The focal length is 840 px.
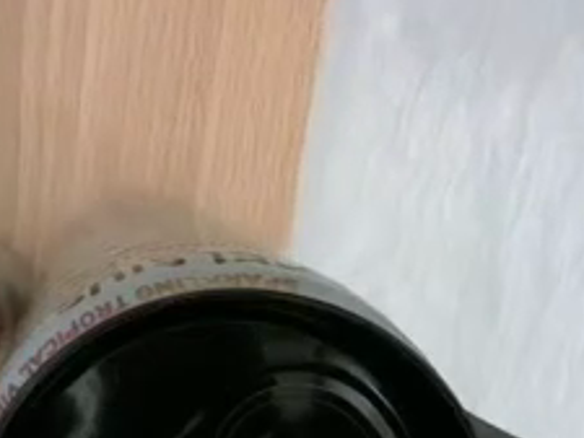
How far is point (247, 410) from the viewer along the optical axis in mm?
83

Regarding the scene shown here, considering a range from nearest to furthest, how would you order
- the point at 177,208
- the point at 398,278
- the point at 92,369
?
the point at 92,369
the point at 177,208
the point at 398,278

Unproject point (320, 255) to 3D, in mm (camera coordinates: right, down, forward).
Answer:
(11, 17, 388)

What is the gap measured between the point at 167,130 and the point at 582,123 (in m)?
0.235

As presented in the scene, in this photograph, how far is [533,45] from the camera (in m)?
0.410

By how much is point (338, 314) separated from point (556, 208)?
0.337 meters

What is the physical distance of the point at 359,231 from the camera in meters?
0.392

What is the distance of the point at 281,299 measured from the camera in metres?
0.085

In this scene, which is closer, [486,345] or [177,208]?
[177,208]

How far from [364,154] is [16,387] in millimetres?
322

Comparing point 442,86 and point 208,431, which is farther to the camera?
point 442,86

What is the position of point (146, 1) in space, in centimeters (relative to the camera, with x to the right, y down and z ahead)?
(-4.2, -6.2, 24.1)

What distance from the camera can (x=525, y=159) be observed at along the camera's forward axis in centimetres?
40.5

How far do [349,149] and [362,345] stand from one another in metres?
0.311

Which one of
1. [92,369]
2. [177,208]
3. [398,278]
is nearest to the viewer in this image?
[92,369]

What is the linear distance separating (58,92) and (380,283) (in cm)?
19.8

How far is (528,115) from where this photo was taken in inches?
16.01

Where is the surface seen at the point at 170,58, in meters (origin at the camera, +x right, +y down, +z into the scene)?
(-0.035, -0.045, 0.240)

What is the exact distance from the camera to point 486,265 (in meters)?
0.399

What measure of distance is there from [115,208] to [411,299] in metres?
0.193

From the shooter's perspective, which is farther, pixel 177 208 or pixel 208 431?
pixel 177 208

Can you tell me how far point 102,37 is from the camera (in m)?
0.238

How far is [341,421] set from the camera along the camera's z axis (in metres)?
0.085
